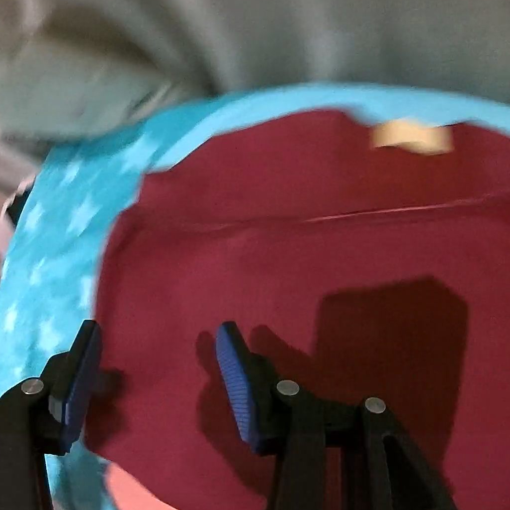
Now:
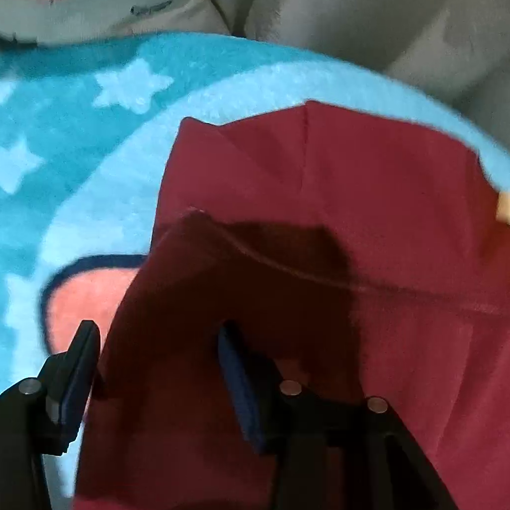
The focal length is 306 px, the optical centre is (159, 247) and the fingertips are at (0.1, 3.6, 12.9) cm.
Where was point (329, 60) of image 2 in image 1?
[251, 93]
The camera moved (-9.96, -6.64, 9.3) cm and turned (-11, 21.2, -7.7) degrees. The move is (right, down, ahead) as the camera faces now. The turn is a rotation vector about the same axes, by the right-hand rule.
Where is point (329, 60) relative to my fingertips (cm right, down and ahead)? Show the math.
Same point in image 1: (251, 93)
Lens distortion: too large to triangulate
Estimated depth ≈ 15.1 cm
Right of the camera ≈ 11.3 cm
Down from the camera ≈ -12.4 cm
From the fingertips = (right, down, depth) - fingertips = (11.3, -12.4, 15.1) - (0.1, 3.6, 12.9) = (11.2, -16.0, 2.2) cm
Would the fingertips close on that exact spot? no
